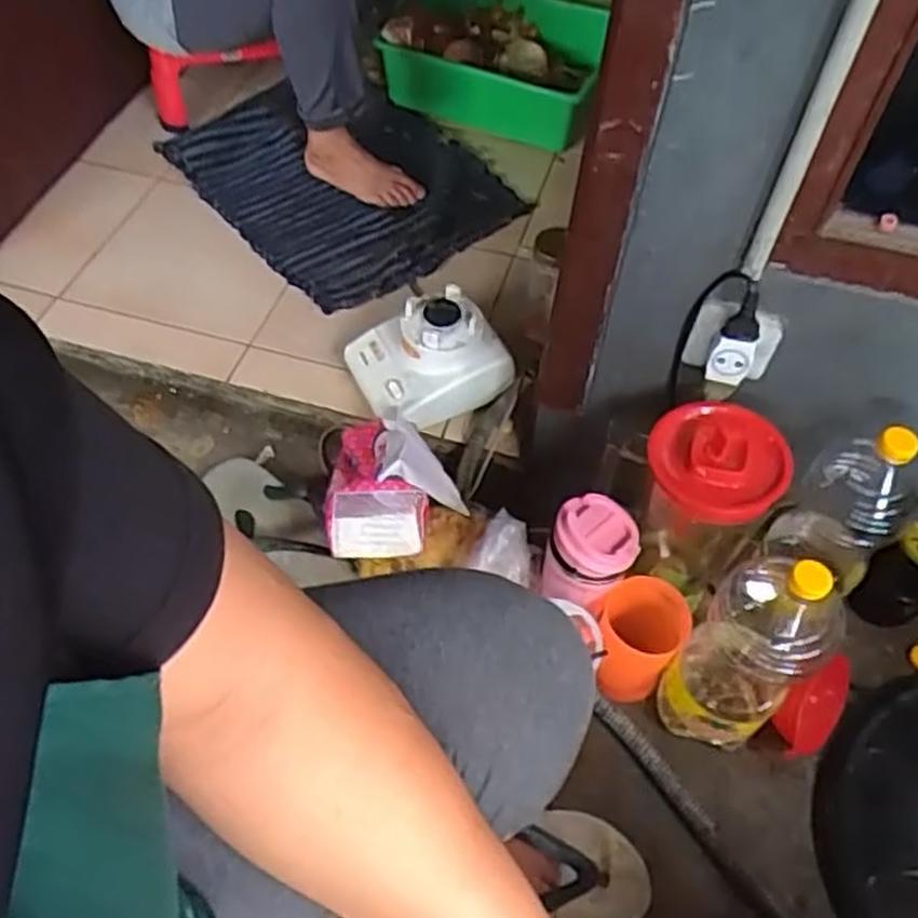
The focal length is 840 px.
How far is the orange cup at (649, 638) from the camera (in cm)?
86.0
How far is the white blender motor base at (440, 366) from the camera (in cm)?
100.8
